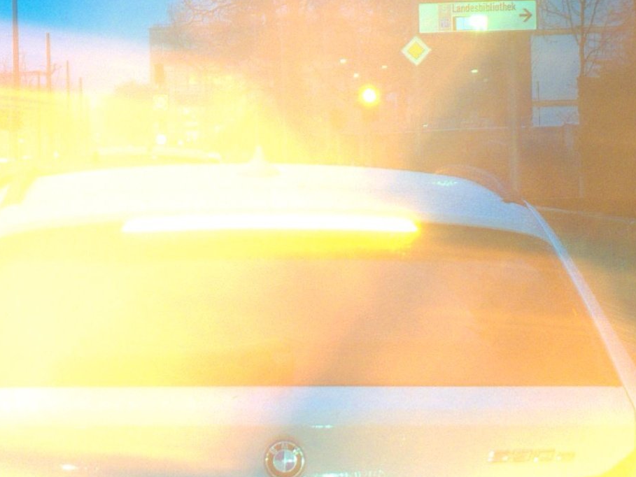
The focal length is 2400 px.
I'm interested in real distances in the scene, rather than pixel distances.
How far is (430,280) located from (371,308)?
4.5 inches

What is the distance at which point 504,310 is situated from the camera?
4.27 m

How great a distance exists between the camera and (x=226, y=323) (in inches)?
169

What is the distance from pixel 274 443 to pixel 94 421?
32cm

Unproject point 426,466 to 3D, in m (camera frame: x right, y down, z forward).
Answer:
(0.19, 0.40, 4.22)

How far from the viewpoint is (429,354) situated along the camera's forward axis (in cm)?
427

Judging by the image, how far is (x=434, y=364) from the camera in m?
4.33

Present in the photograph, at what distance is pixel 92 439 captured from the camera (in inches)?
168

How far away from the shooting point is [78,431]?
4.27 m

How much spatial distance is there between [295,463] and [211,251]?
16.4 inches

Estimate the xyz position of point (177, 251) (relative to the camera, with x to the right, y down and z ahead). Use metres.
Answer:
(-0.26, 0.02, 4.39)

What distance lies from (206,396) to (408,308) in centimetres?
39

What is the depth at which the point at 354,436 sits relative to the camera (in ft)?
14.0

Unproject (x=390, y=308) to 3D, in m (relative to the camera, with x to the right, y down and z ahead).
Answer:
(0.13, 0.12, 4.26)

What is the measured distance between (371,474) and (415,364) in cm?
22

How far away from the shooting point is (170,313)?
14.1 ft

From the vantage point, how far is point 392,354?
4272 millimetres

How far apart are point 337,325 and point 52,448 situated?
0.55 meters
